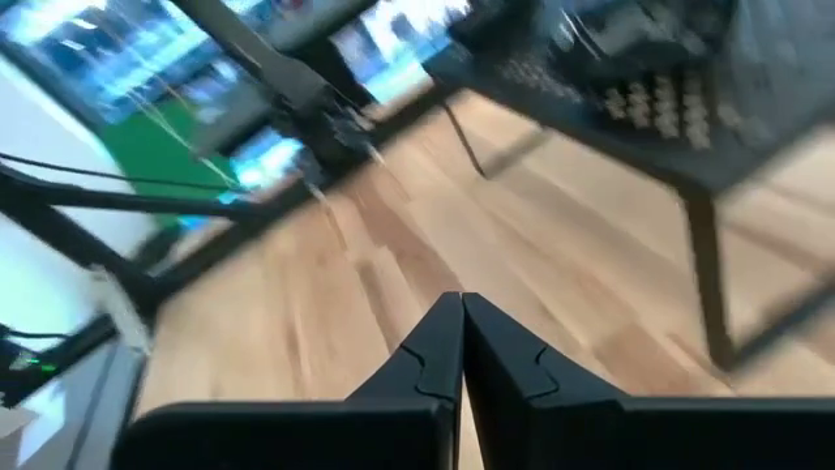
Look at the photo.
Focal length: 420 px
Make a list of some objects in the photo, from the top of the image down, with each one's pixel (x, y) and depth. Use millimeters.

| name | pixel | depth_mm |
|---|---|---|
| black metal stand | [703, 131] | 170 |
| green board | [140, 145] | 3013 |
| black metal frame | [29, 201] | 534 |
| black metal stand | [30, 203] | 535 |
| black metal frame | [698, 204] | 163 |

